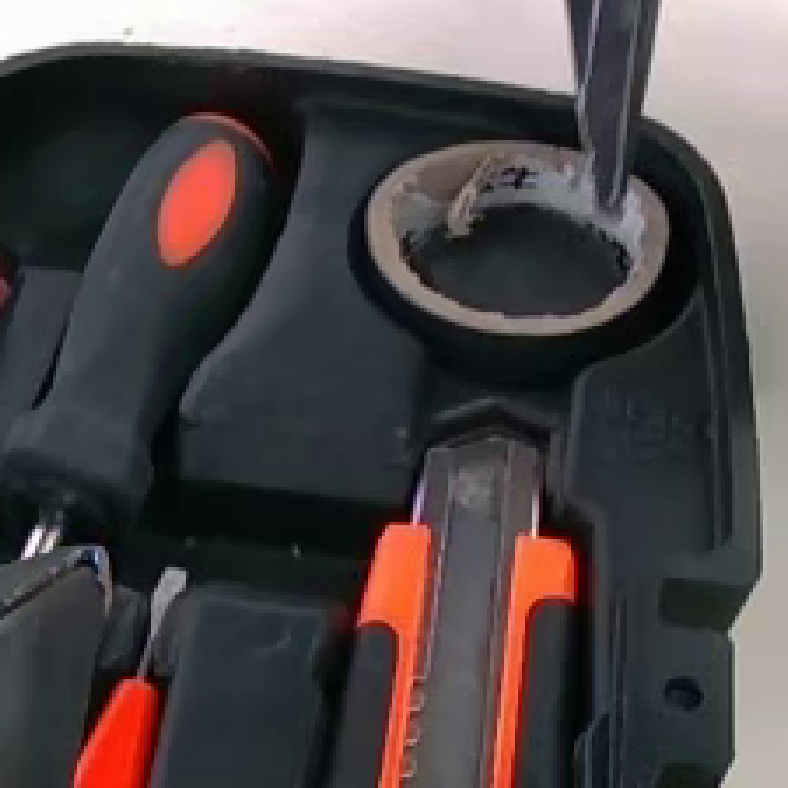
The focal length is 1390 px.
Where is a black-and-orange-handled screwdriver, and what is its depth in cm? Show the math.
Location: (173, 260)
Edges: (74, 307), (193, 367)
Span in pixels = sqrt((193 - 74)^2 + (367 - 307)^2) = 133 px
Actual span ≈ 2.1 cm
Distance = focal length * actual span / span in pixels = 1390 * 2.1 / 133 = 21.9 cm
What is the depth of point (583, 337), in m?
0.215
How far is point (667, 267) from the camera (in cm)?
22.8
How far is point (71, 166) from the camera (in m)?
0.247
